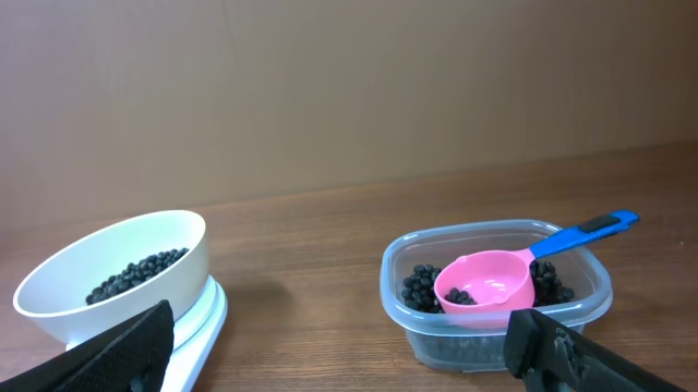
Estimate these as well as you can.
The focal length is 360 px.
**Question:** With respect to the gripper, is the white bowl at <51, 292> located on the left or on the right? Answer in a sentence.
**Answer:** Relative to the gripper, the white bowl at <51, 292> is on the left.

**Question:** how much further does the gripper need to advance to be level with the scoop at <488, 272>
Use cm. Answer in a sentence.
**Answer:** The approach-axis offset between the TCP and the scoop at <488, 272> is 16.6 centimetres.

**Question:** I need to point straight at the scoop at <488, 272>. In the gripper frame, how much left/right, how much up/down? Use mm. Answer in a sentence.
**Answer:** To center the scoop at <488, 272> on the tool axis, the gripper moves 116 millimetres to the right and 107 millimetres down.

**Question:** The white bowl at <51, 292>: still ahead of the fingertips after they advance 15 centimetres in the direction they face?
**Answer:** Yes

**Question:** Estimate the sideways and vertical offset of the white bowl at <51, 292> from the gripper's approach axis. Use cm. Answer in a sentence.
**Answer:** In the end effector's frame, pointing the fingers straight at the white bowl at <51, 292> calls for a shift of 28.5 centimetres to the left and 15.5 centimetres down.

